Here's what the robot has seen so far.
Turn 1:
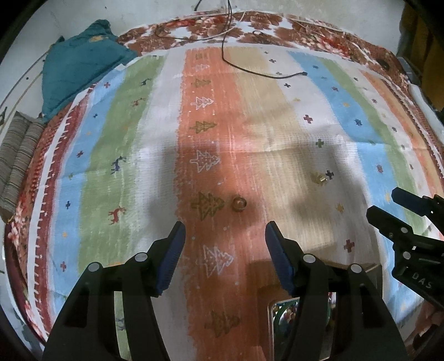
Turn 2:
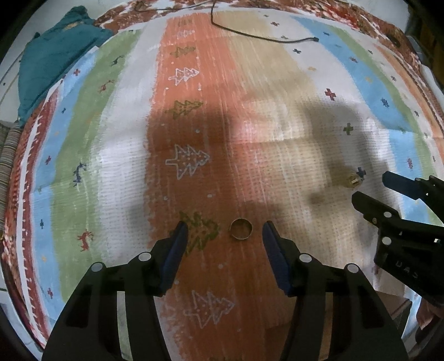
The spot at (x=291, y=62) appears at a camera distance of 19.3 cm.
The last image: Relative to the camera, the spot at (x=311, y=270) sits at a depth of 6.5 cm.
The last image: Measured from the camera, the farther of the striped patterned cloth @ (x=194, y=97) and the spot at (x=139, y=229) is the striped patterned cloth @ (x=194, y=97).
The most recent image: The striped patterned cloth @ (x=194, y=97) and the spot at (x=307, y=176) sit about 14.8 cm from each other.
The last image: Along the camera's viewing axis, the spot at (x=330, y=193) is 14.6 cm out.
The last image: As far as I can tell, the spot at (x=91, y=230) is 13.9 cm from the camera.
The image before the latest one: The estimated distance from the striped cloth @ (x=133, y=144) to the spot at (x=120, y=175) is 5.6 cm.
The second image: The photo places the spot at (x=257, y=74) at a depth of 18.6 cm.
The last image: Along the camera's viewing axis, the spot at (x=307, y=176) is 15.1 cm out.
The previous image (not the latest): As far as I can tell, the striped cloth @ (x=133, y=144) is 24.9 cm from the camera.
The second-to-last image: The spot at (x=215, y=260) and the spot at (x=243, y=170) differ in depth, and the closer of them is the spot at (x=215, y=260).
